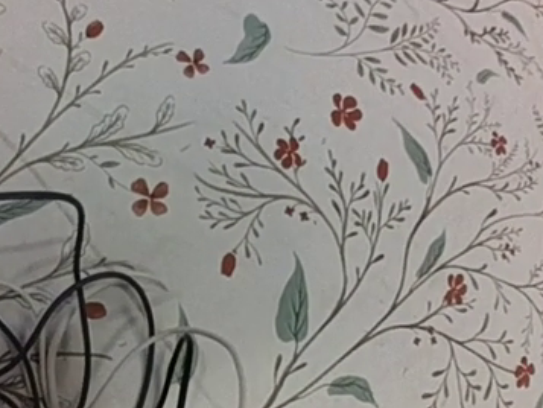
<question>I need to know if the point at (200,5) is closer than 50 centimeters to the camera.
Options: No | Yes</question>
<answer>Yes</answer>
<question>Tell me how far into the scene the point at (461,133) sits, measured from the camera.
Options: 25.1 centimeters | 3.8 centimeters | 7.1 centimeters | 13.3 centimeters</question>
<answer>25.1 centimeters</answer>
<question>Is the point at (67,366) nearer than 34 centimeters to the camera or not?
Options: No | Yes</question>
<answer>Yes</answer>
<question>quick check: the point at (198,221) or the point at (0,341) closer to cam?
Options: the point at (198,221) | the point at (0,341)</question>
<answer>the point at (0,341)</answer>
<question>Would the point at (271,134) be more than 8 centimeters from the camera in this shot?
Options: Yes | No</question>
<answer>Yes</answer>
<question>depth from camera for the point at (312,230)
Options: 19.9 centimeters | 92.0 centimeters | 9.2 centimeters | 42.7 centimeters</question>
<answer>19.9 centimeters</answer>
